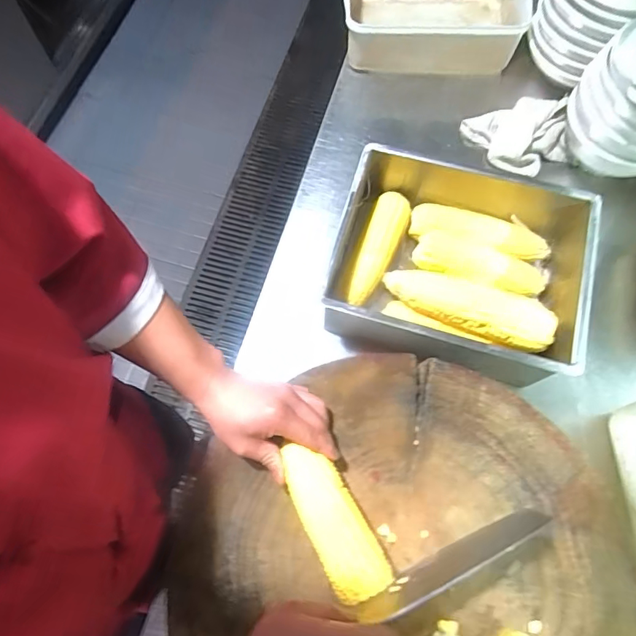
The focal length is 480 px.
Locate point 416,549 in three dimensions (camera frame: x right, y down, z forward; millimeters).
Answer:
(100, 238, 503)

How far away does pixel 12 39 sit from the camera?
1.42 metres

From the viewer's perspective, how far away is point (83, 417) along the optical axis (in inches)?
12.31

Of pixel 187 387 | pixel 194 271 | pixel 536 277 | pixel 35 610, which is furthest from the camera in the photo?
pixel 194 271

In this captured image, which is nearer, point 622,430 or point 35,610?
point 35,610

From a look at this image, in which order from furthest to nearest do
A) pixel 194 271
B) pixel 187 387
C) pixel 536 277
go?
pixel 194 271
pixel 536 277
pixel 187 387

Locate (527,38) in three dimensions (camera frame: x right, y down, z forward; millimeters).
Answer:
(347, -466, 801)

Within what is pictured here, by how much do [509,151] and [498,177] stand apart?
0.533ft

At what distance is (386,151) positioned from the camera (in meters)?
0.62

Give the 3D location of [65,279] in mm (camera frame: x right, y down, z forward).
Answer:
(-225, -34, 414)

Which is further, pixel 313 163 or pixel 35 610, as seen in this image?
pixel 313 163

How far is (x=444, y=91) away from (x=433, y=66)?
4.9cm

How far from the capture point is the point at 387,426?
0.54m

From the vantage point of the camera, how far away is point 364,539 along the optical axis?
455mm

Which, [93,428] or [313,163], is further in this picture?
[313,163]

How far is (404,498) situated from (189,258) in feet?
4.16

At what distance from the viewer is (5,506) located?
0.807 feet

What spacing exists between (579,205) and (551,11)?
351mm

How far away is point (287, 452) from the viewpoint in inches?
19.12

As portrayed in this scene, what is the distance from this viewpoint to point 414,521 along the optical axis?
51.4cm

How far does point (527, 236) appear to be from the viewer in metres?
0.67

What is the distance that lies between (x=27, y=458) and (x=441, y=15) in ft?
3.24

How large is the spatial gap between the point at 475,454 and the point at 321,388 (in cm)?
18.1
